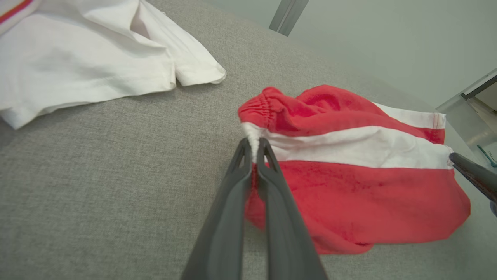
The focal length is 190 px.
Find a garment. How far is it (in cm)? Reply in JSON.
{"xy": [361, 152], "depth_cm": 16.1}
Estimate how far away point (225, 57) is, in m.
0.235
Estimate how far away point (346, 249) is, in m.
0.145
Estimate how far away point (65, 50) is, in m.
0.129
